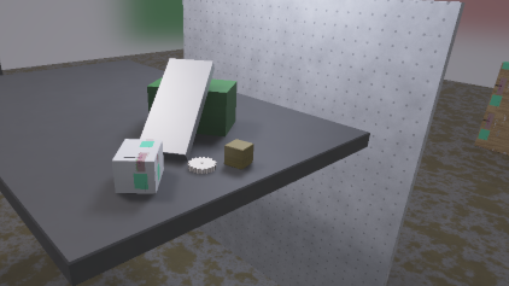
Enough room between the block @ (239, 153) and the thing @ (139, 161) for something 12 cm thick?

Nope.

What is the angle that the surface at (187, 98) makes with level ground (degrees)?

34 degrees.

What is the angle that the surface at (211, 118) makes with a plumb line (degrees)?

0 degrees.

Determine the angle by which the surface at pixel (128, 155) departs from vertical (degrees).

89 degrees.

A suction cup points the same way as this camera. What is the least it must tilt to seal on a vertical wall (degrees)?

22 degrees.

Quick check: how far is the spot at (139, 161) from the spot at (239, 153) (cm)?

15 cm.

